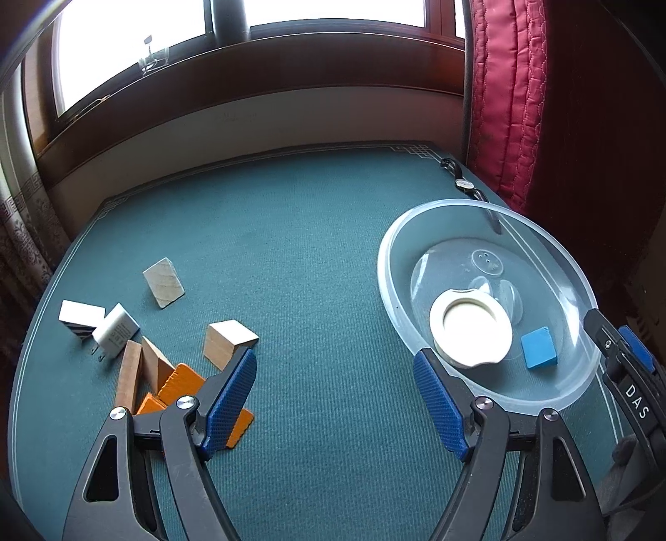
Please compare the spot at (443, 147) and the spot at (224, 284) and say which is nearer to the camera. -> the spot at (224, 284)
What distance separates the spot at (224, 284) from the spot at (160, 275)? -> 6.8 cm
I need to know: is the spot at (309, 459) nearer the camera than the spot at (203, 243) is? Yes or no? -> yes
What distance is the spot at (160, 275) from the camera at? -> 20.9 cm
